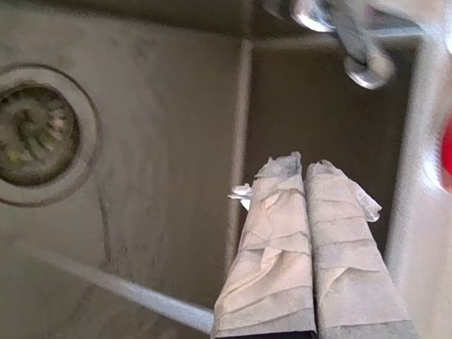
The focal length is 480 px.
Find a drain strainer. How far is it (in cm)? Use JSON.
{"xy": [28, 121], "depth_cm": 37.4}
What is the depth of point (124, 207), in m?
0.435
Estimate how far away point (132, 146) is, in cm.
43.5
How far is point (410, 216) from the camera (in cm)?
42.9
